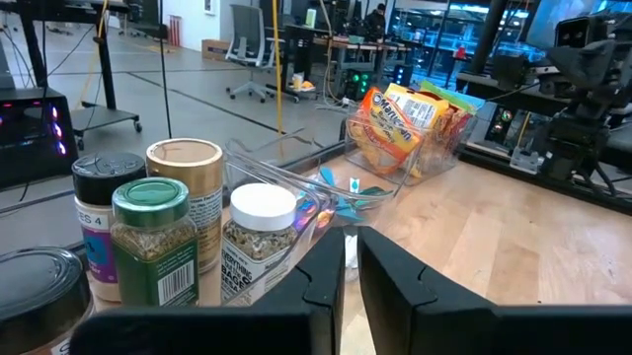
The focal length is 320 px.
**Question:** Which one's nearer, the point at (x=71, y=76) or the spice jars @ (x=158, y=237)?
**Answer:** the spice jars @ (x=158, y=237)

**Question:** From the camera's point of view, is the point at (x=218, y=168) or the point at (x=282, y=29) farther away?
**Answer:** the point at (x=282, y=29)

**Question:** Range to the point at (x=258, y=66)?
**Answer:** around 3.94 metres

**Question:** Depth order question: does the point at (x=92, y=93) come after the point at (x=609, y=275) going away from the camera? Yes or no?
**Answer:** yes

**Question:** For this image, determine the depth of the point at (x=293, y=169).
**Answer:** around 0.50 metres

